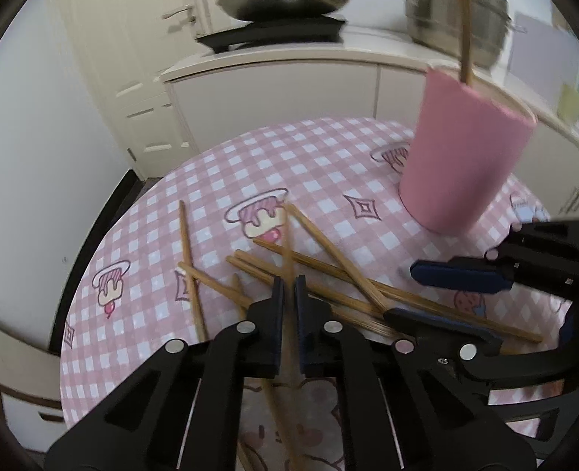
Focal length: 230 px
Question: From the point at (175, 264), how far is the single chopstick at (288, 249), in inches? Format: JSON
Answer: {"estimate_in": 3.4}

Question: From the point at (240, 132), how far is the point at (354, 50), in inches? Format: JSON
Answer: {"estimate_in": 10.3}

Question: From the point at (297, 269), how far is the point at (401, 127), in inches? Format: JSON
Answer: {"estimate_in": 8.2}

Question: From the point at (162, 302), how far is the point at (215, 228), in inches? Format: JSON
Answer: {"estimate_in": 2.7}

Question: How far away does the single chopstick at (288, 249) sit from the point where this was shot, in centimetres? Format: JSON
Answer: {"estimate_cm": 15.5}

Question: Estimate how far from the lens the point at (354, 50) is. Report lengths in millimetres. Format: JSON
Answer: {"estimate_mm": 248}

